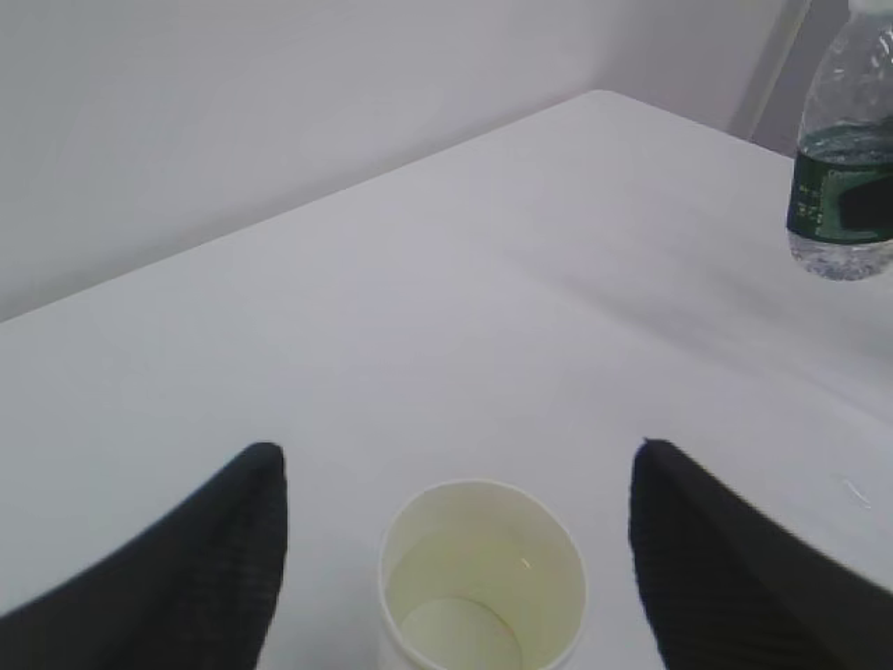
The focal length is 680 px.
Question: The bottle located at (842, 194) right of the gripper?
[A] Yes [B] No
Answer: [A]

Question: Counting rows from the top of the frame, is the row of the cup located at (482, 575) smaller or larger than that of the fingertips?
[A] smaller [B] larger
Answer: [B]

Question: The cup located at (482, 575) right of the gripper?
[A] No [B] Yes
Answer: [B]

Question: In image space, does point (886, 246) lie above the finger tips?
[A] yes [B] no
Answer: [A]

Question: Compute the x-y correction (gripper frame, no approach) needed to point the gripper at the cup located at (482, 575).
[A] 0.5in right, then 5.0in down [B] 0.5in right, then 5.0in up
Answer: [A]

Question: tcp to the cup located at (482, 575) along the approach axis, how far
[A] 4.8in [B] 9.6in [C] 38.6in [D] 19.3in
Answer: [A]

